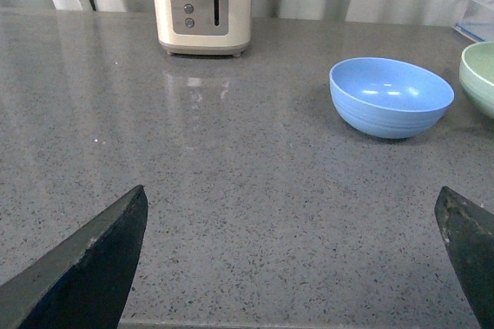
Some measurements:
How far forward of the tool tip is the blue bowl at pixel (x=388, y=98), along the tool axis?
Roughly 12.5 in ahead of the tips.

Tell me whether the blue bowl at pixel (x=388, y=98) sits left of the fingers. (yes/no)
no

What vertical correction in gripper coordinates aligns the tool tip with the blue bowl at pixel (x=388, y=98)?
Go 4.7 in down.

